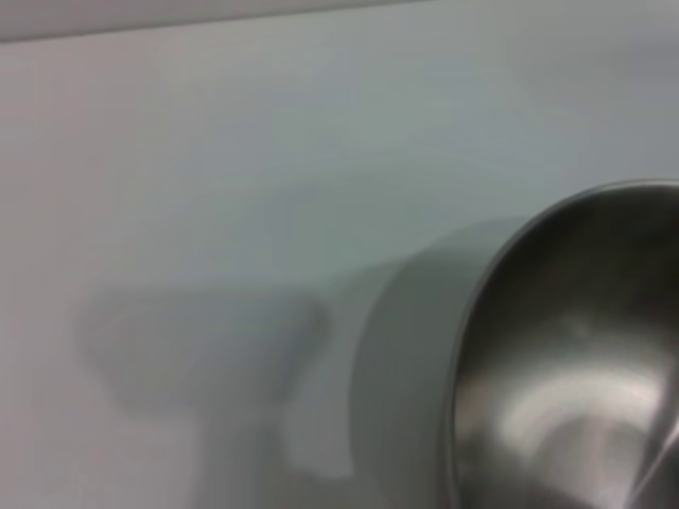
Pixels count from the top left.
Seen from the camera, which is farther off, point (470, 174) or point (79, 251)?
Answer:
point (470, 174)
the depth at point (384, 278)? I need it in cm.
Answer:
32.4
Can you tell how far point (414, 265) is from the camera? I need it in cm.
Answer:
33.1
